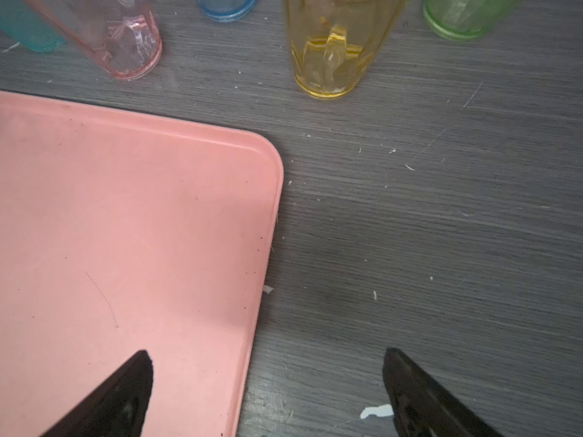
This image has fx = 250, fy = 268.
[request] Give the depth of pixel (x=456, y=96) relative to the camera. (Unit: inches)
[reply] 8.4 inches
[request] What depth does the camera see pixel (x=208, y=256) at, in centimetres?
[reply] 18.5 centimetres
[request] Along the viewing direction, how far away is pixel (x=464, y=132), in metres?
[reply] 0.206 metres
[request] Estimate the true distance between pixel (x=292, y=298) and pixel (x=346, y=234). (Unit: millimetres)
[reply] 61 millimetres
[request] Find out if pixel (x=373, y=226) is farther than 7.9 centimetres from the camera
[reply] yes
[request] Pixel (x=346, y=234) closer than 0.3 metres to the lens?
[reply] yes
